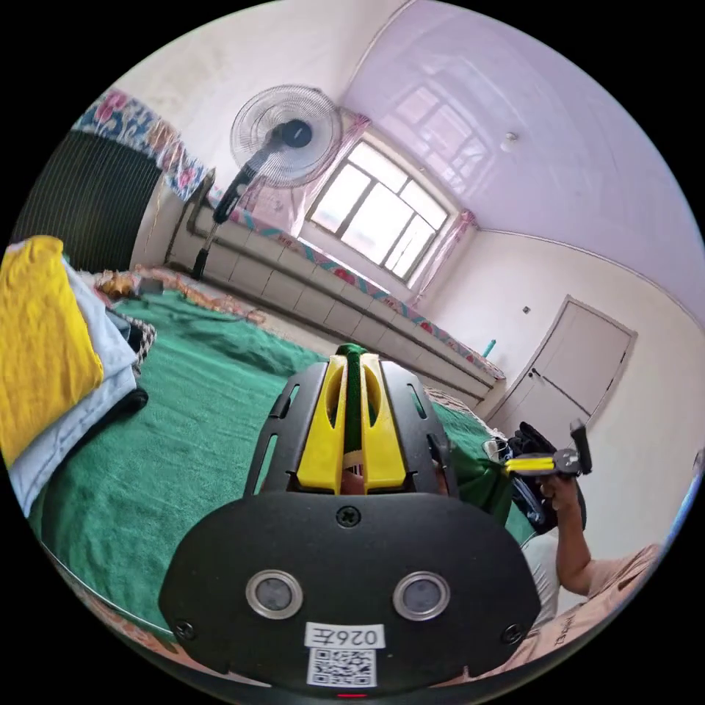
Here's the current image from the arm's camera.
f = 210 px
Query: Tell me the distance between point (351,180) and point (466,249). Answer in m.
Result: approximately 2.67 metres
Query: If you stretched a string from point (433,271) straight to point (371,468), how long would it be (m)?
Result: approximately 4.10 metres
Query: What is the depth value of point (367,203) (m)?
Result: approximately 2.87 metres
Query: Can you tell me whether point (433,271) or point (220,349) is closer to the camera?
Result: point (220,349)
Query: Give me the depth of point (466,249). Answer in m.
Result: approximately 3.61 metres
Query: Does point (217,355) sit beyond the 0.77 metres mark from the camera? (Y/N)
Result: N
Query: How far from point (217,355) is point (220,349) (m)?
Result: approximately 0.03 metres
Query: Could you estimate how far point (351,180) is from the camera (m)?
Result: approximately 2.59 metres
